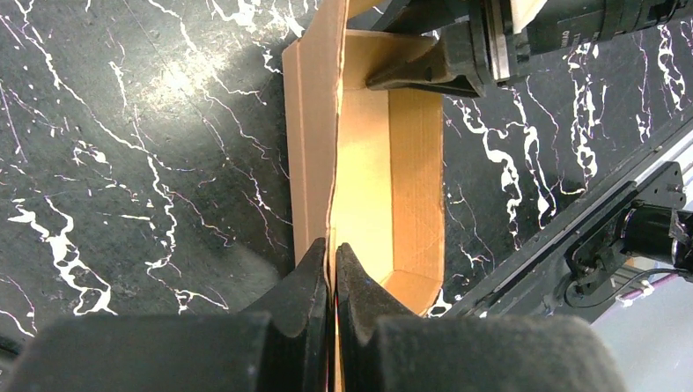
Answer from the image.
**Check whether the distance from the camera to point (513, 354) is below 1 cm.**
no

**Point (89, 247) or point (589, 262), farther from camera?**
point (589, 262)

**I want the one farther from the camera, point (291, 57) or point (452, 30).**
point (291, 57)

